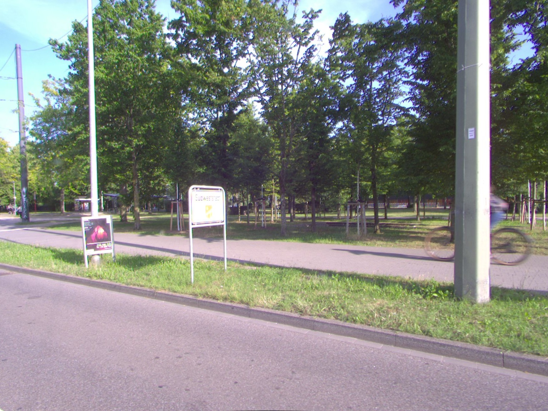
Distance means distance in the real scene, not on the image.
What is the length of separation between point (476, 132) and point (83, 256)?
31.3ft

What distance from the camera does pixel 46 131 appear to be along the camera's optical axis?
24.2 m

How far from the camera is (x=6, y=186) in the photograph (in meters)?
58.1

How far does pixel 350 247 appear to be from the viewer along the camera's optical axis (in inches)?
382

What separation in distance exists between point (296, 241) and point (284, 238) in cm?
114

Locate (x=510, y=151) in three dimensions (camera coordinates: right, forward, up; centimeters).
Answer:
(613, 892, 135)

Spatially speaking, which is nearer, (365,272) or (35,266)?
(365,272)

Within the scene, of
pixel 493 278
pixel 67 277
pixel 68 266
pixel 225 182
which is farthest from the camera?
pixel 225 182

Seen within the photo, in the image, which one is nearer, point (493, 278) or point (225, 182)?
point (493, 278)

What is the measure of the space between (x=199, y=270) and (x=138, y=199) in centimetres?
1219

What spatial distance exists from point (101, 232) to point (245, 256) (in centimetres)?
361

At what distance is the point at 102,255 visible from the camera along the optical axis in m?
8.49

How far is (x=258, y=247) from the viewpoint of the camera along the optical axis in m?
10.2

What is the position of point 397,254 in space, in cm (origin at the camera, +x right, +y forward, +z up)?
(309, 846, -119)

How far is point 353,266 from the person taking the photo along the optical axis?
7.20 metres

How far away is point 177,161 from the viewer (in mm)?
16374

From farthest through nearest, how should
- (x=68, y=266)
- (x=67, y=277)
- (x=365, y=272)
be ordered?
(x=68, y=266) > (x=67, y=277) > (x=365, y=272)

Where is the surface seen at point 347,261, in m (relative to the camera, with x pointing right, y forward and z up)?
(1.68, 7.70, -1.24)

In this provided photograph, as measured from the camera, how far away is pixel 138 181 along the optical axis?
17.9 meters

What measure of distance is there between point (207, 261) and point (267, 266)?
1.90 m

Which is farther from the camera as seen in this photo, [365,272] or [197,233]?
[197,233]

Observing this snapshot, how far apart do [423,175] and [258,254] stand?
580 centimetres

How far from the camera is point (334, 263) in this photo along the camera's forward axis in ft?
24.9
